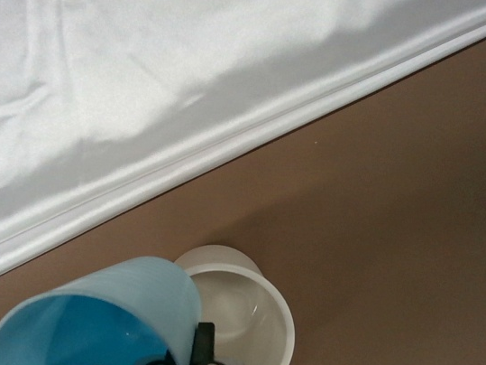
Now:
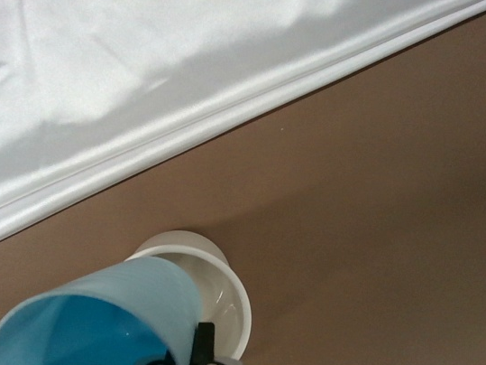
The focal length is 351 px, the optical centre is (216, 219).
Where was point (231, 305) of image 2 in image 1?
[269, 316]
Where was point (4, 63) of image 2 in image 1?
[43, 83]
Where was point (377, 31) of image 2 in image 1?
[411, 43]
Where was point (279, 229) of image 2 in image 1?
[313, 241]
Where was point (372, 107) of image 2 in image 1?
[407, 119]
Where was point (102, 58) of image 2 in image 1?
[138, 76]
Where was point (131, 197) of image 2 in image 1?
[166, 212]
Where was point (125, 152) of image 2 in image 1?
[162, 168]
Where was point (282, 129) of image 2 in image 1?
[316, 143]
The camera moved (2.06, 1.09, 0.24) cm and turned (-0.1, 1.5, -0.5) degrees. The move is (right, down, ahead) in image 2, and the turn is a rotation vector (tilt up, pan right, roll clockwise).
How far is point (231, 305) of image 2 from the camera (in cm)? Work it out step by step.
In image 1: (269, 316)
Lens distortion: small
Corrected for the turn = (269, 316) rotated by (0.1, -1.5, 0.5) degrees = (259, 315)
Shift in x = 259 − 231 = 28 px
Pixels from centre = 259 − 216 = 43 px
Depth = (focal length × move right − pixels from centre × move ahead) ÷ shift = (351 × 2.06 − 43 × 0.24) ÷ 28 = (723.06 − 10.32) ÷ 28 = 712.74 ÷ 28 = 25.5 cm
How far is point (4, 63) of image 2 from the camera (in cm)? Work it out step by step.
In image 1: (43, 83)
Lens distortion: small
Corrected for the turn = (43, 83) rotated by (0.1, -1.5, 0.5) degrees = (33, 79)
Shift in x = 33 − 4 = 29 px
Pixels from centre = 33 − 216 = -183 px
Depth = (focal length × move right − pixels from centre × move ahead) ÷ shift = (351 × 2.06 − (-183) × 0.24) ÷ 29 = (723.06 − (-43.92)) ÷ 29 = 766.98 ÷ 29 = 26.4 cm
